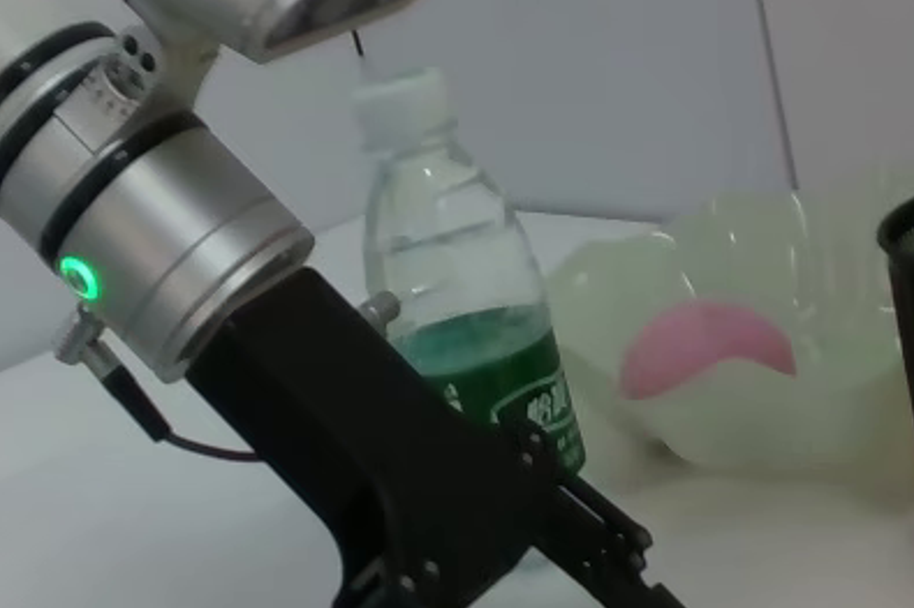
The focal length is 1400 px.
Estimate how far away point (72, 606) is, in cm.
57.1
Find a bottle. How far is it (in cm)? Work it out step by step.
Position in the image: (447, 246)
Edges: (402, 305), (533, 254)
Span in the image = sqrt((533 - 402)^2 + (305 - 254)^2) = 141 px
Real span: about 4.9 cm
Distance = focal length * real span / span in the image = 1400 * 4.9 / 141 = 48.7 cm
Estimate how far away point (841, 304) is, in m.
0.600
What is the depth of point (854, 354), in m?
0.566
